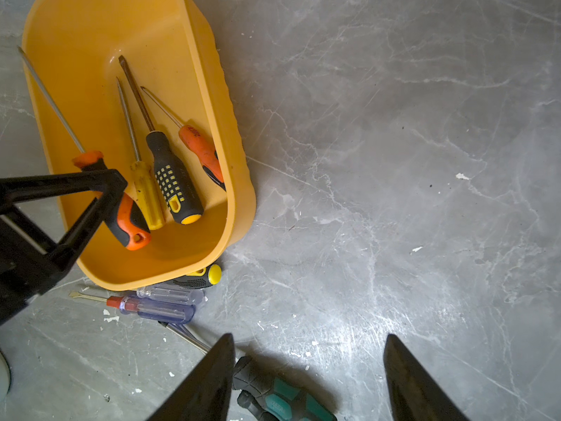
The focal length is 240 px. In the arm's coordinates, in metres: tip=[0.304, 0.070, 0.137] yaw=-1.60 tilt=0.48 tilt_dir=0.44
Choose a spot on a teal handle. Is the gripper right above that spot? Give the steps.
Teal handle: at (282, 397)
Going straight down, the gripper lands at: (334, 262)
Error right in the image: about -0.043 m
Error up in the image: about -0.113 m
Image right, in the arm's axes = (cos(yaw), sin(yaw)) = (cos(-1.60), sin(-1.60)) = (-0.029, -1.000)
Image up, in the arm's axes = (-sin(yaw), cos(yaw)) = (1.000, -0.029)
Move = error right * image right + error up * image up = -0.043 * (-0.029, -1.000) + (-0.113) * (1.000, -0.029) = (-0.112, 0.046) m
Target = tip + move = (0.304, 0.070) + (-0.112, 0.046) = (0.192, 0.116) m
Distance to move = sqrt((-0.112)^2 + 0.046^2) = 0.121 m
Lined up (within 0.02 m)? 0.121 >= 0.02, so no
